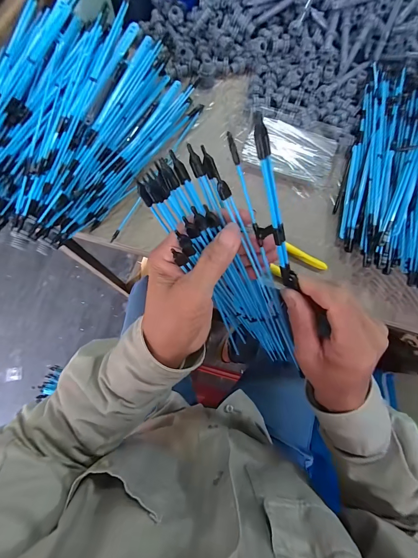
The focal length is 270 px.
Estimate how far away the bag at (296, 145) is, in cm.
40.8
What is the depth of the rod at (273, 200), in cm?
18.0
